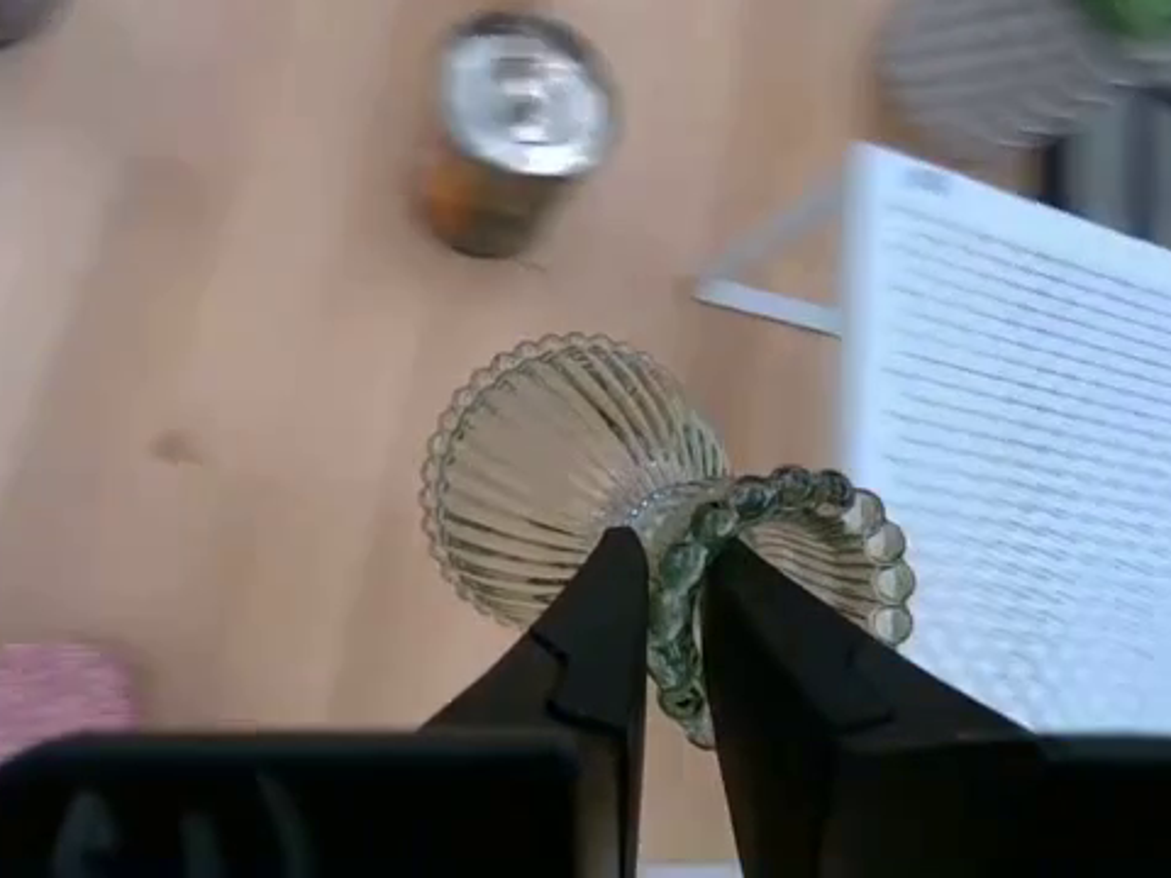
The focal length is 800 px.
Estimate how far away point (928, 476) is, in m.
0.277
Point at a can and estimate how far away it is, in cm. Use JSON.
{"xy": [528, 113], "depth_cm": 31.8}
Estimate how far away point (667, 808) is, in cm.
38.6
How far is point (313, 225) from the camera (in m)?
0.369
